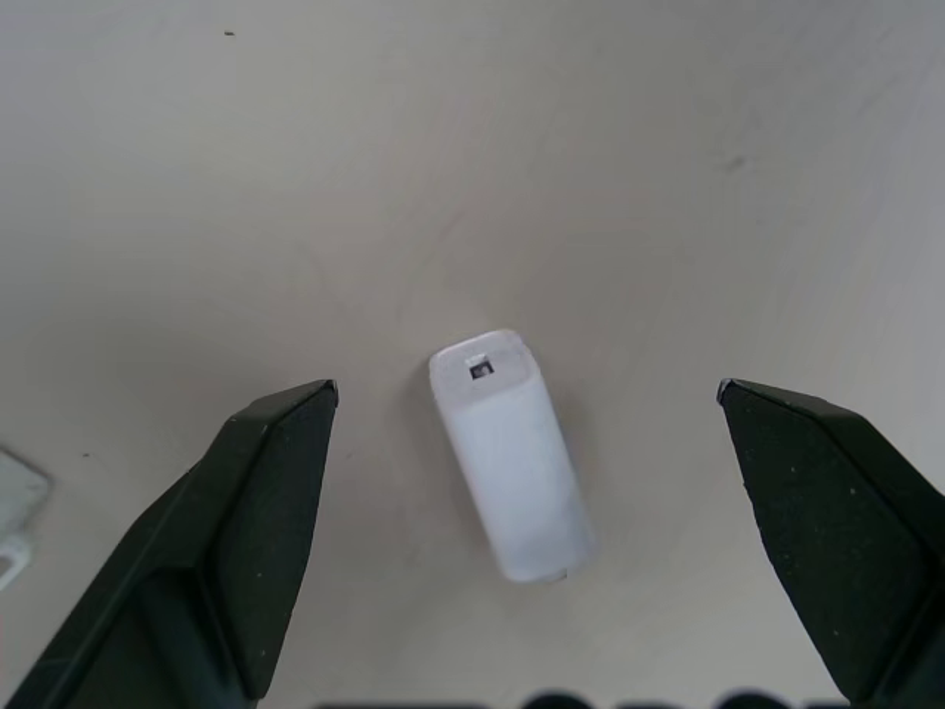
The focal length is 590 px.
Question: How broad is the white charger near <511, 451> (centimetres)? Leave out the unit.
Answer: 2.1

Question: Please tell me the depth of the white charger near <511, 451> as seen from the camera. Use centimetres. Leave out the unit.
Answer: 11.7

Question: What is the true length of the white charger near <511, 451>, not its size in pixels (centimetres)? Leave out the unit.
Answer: 5.7

